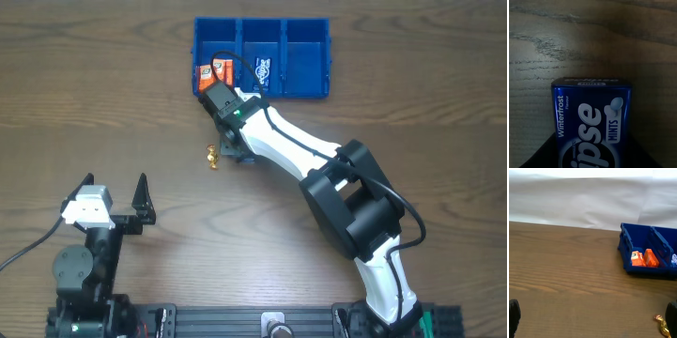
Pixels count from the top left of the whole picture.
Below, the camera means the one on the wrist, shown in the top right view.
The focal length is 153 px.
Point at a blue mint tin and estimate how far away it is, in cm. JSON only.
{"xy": [593, 122], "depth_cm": 6.9}
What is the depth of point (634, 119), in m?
0.097
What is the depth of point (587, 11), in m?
0.085
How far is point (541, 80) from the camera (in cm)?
9.2
